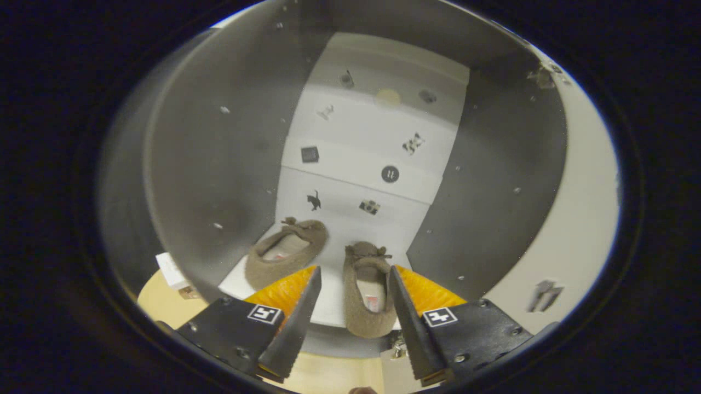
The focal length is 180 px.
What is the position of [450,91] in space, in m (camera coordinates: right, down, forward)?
(0.212, -0.275, 0.273)

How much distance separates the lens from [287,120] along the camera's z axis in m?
0.304

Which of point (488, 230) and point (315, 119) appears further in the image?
point (315, 119)

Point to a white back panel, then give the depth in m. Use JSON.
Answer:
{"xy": [372, 142], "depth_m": 0.338}

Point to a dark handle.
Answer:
[545,295]

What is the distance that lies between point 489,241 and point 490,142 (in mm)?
178

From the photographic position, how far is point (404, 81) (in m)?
0.277

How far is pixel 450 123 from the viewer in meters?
0.308

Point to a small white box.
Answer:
[172, 271]

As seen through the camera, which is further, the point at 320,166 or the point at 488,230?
the point at 320,166

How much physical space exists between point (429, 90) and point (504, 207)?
30.4cm

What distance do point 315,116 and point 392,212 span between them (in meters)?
0.293

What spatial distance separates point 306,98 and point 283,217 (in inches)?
12.74

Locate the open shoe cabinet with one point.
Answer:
(219, 164)

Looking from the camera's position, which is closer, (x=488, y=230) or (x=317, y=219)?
(x=488, y=230)

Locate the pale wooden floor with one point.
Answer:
(328,375)

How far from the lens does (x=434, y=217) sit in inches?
14.20

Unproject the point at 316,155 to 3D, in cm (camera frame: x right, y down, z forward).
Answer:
(-8.2, -10.3, 35.2)

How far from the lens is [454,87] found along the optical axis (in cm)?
26.7

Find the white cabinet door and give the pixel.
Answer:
(580,219)

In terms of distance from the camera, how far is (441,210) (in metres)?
0.340

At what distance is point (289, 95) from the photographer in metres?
0.260

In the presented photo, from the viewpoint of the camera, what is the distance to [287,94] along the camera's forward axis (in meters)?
0.252
